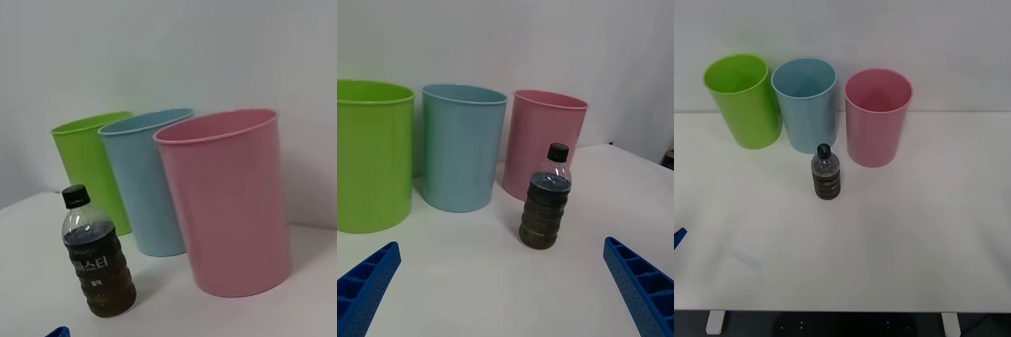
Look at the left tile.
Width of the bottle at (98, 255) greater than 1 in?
yes
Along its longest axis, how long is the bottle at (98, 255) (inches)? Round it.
7 in
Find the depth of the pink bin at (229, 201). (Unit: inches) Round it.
19 in
